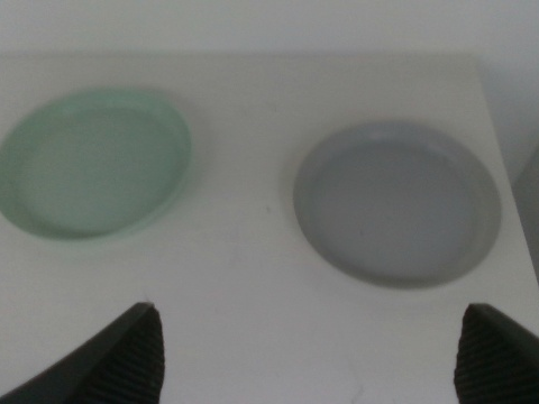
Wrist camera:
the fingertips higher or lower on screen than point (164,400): higher
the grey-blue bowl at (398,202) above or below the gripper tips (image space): above
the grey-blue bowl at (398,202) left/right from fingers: 3.8 inches right
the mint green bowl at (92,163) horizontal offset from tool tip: 7.8 inches left
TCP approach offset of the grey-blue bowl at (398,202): 13.6 inches
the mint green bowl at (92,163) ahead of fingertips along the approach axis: 15.0 inches
